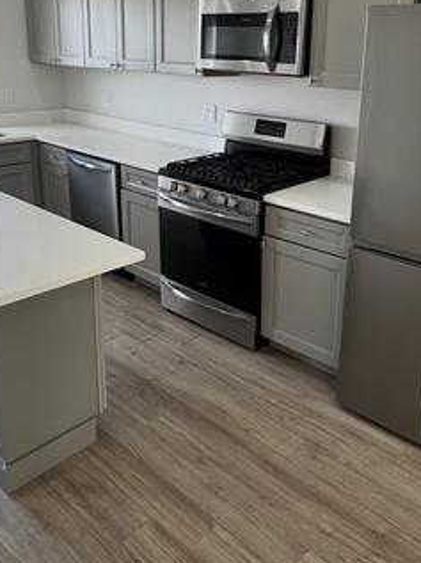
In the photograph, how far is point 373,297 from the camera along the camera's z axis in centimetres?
244

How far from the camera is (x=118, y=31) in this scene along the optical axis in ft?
12.7

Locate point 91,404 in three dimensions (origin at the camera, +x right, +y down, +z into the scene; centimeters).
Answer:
(-49, 49, 244)

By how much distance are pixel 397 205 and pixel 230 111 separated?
5.81ft

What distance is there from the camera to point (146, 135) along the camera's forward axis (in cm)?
440

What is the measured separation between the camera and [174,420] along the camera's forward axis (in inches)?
106

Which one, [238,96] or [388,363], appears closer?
[388,363]

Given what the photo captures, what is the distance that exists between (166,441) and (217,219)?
3.82 feet

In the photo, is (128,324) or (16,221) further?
(128,324)

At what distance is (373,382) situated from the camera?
2.57m

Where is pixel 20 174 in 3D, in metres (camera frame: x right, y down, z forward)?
(-1.55, -0.91, 4.48)

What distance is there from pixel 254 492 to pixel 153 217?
1.85m

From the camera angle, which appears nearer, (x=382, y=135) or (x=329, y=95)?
(x=382, y=135)

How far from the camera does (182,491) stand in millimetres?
2300

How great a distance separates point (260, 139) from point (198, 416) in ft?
5.64

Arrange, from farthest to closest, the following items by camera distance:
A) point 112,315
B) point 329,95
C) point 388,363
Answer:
point 112,315, point 329,95, point 388,363

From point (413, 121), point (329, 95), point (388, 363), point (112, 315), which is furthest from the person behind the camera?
point (112, 315)

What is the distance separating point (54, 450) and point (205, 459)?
619mm

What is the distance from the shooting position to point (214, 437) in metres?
2.57

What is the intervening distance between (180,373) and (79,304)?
95cm

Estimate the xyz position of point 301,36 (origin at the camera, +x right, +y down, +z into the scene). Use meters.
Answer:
(0.47, -1.29, 2.68)

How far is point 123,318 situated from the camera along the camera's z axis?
358 cm

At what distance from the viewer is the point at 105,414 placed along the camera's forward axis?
2710 millimetres
